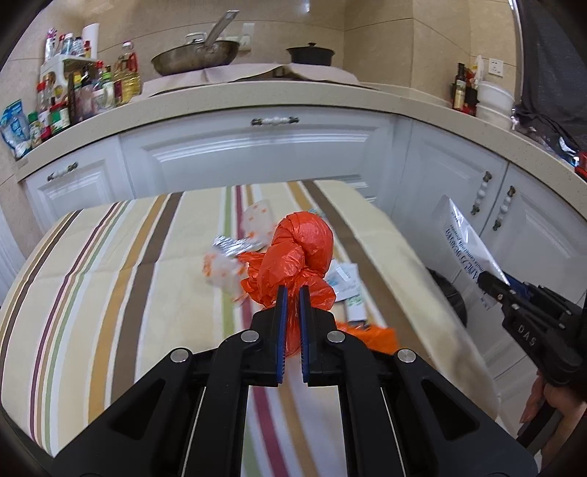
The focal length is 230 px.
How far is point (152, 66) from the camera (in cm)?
52.7
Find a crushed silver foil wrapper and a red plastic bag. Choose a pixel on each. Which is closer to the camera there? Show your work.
Crushed silver foil wrapper: at (231, 247), depth: about 27.5 cm
Red plastic bag: at (298, 255), depth: about 12.7 cm
Comparison: 12.7 < 27.5
Answer: red plastic bag
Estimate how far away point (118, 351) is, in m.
0.158
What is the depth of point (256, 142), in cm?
52.5
